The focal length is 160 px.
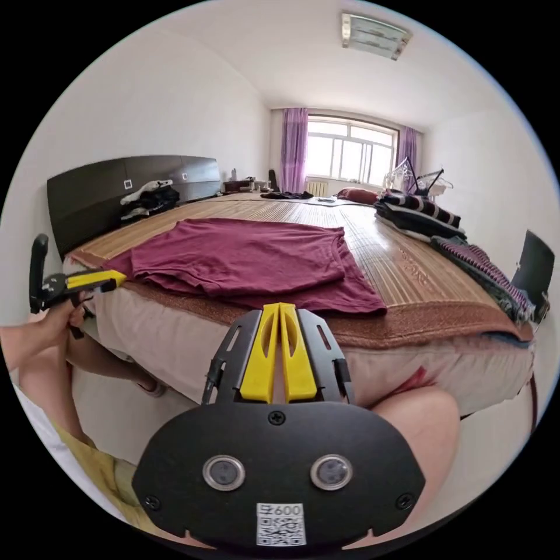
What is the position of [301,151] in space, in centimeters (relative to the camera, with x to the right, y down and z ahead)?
(57.1, -339.2, 329.9)

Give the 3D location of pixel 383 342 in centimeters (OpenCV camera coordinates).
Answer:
(11.9, 6.3, 15.8)

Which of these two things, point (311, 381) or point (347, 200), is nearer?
point (311, 381)

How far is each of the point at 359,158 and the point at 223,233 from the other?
15.491 feet

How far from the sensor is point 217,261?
0.329 meters

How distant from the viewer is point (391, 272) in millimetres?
278

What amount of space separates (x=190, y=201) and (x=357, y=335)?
2.227 metres

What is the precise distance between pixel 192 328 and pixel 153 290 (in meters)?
0.137

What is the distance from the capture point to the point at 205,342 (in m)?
0.187

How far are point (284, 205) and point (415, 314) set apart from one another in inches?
40.38

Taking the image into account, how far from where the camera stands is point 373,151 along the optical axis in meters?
2.947

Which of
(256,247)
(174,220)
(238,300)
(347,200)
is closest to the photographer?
(238,300)

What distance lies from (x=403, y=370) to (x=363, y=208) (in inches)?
44.10

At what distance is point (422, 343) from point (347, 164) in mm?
4847

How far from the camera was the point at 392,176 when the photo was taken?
2690 mm

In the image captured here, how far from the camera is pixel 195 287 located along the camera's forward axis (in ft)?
0.815

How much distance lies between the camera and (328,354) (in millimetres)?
74

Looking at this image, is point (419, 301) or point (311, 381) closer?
point (311, 381)

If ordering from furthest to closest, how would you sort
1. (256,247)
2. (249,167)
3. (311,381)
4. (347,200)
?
(249,167)
(347,200)
(256,247)
(311,381)

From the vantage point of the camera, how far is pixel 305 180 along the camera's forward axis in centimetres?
374.8

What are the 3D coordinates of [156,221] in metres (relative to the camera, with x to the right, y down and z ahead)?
(-0.711, -0.379, 0.754)

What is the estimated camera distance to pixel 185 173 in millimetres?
1503

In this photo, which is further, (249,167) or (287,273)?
(249,167)
